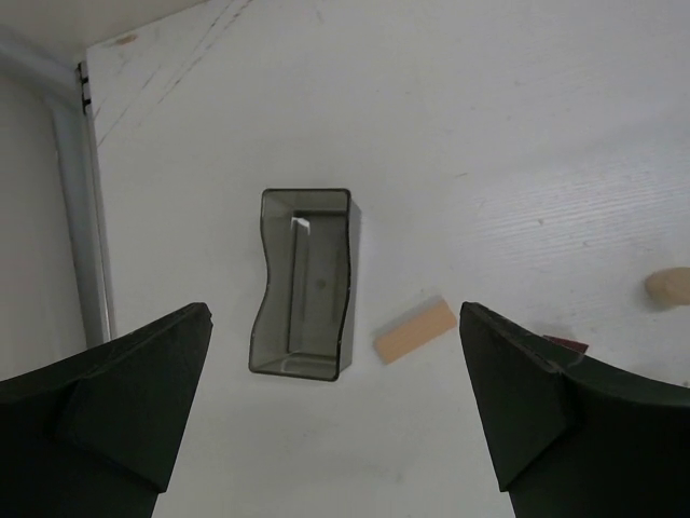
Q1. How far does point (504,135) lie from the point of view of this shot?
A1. 38.8 cm

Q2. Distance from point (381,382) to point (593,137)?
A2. 29.1 cm

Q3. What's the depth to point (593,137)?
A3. 37.0 cm

